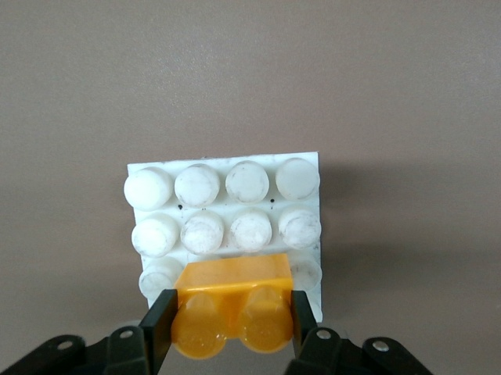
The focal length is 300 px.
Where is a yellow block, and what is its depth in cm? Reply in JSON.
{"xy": [233, 297], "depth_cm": 15.4}
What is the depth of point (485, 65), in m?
0.19
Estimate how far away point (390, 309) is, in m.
0.23
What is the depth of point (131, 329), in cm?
11.6
